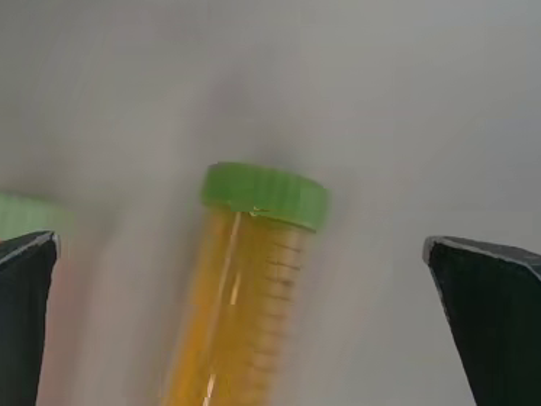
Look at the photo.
- How far is the surface at (531, 263) from where the picture was taken?
- Depth: 0.081 meters.
- How far would I have to move to get from the surface at (197, 403) to the surface at (26, 312) in a straight line?
- It comes to 0.074 meters.
- Estimate depth: the surface at (485, 264).
- Estimated at 0.089 meters.
- Find the distance between the surface at (197, 403) and the camera.
- It's roughly 0.144 meters from the lens.
- farther from camera: the surface at (480, 250) than the surface at (168, 255)? (Y/N)
- N
- How long would a straight line from the surface at (480, 250) to the surface at (485, 264) be?
- It's about 0.003 meters.
- What's the range from the camera to the surface at (96, 261)?
- Depth: 0.155 meters.
- The surface at (96, 261) from the surface at (168, 255), distance?
- approx 0.020 meters
